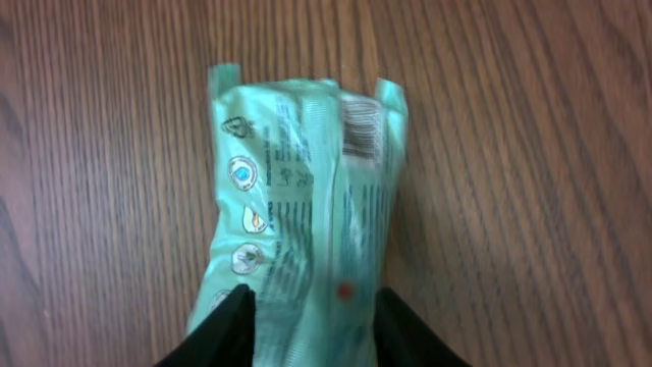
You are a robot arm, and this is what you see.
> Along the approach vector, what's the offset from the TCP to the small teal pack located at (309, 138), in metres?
Roughly 0.045m ahead of the tips.
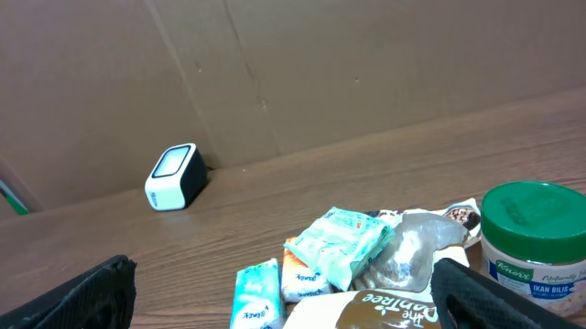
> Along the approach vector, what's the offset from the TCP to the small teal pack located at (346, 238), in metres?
Roughly 0.164m ahead of the tips.
